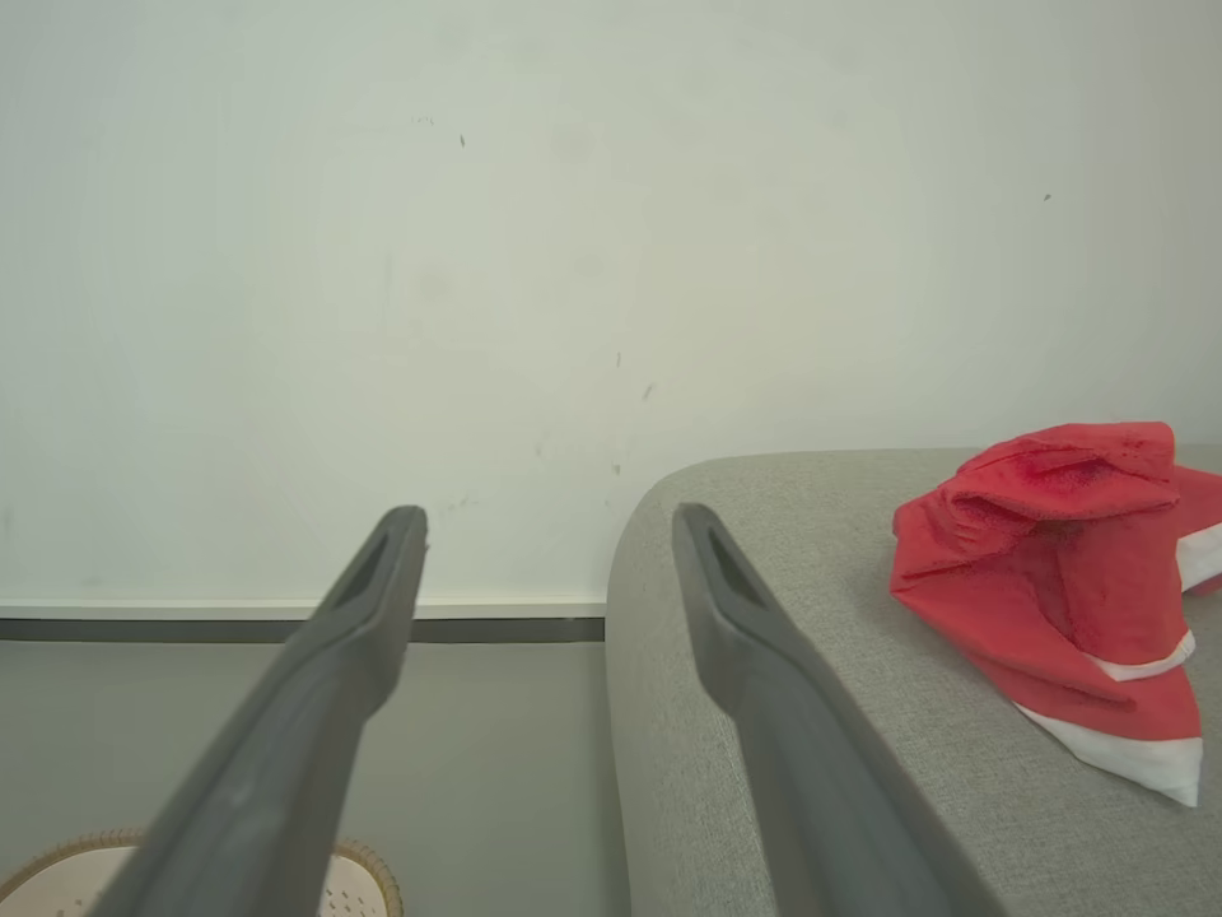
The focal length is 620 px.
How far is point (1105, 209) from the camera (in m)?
0.57
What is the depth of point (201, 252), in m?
0.61
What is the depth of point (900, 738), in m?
0.27
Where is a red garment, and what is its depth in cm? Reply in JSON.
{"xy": [1059, 543], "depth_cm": 27.5}
